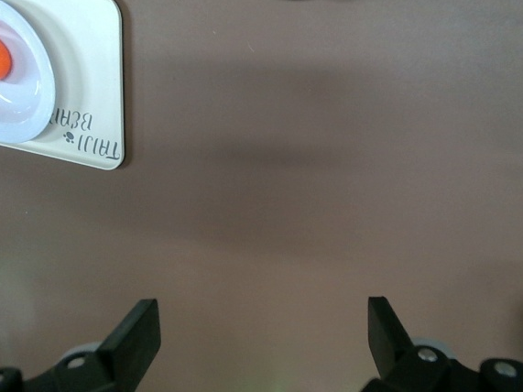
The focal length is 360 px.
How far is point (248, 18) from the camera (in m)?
0.46
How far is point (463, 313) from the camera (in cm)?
52.4
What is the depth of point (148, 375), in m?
0.73
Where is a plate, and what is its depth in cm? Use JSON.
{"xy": [16, 99], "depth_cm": 58.4}
